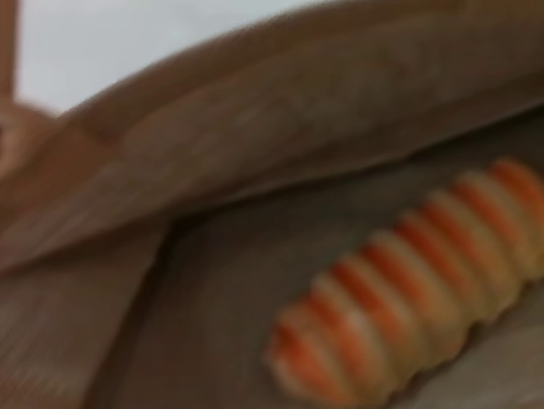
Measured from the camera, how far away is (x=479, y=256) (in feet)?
1.032

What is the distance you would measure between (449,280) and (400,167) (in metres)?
0.098

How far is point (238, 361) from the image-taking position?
0.358 meters

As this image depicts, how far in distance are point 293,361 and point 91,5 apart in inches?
16.69

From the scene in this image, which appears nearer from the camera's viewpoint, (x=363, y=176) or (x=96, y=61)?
(x=363, y=176)

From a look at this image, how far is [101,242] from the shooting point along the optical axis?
0.335 m

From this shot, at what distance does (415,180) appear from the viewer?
38.8 cm

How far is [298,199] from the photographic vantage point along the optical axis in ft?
1.349

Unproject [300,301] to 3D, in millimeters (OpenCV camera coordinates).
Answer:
(12, 42, 333)

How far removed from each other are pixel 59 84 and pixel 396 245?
1.138 ft

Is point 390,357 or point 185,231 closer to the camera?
point 390,357

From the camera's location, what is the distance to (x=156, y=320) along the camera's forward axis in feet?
1.254

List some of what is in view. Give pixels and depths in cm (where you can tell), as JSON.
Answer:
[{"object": "handbag", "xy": [275, 112]}, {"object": "bread", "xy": [419, 283], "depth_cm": 31.1}]

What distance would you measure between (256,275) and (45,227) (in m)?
0.133

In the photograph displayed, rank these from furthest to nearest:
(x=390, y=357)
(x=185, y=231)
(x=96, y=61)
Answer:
(x=96, y=61) > (x=185, y=231) > (x=390, y=357)

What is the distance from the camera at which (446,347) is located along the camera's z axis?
31.6cm

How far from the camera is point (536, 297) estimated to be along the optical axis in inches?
13.04

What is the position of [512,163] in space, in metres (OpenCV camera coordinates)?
(0.107, -0.018, 0.342)
